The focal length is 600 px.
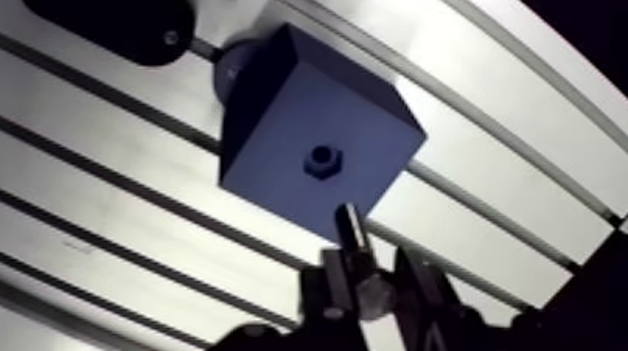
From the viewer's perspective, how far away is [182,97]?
33.6 centimetres

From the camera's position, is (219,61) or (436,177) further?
(436,177)

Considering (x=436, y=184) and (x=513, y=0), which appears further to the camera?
(x=436, y=184)

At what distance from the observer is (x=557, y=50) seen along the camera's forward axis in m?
0.35

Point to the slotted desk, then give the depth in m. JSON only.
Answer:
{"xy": [59, 194], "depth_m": 0.356}

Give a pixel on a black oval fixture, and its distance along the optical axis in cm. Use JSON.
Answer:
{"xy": [106, 2], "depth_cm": 29.3}

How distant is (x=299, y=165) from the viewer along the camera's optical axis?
0.29 metres

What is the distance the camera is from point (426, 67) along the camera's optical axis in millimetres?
344

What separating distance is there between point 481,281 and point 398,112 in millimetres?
204

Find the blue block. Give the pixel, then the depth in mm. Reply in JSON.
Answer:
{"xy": [293, 117], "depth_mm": 275}

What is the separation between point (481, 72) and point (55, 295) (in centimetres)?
32.8

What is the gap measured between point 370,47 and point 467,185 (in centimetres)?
11.4

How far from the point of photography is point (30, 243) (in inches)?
14.61

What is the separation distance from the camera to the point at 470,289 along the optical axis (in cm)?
43.3

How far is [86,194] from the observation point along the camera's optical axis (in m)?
0.36

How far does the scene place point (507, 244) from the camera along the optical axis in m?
0.41

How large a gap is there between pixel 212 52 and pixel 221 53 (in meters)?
0.01

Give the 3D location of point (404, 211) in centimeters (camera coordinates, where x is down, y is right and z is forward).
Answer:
(2.4, 6.0, 39.1)

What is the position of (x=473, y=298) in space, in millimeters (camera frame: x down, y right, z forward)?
(93, 122, 438)

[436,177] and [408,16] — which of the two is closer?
[408,16]
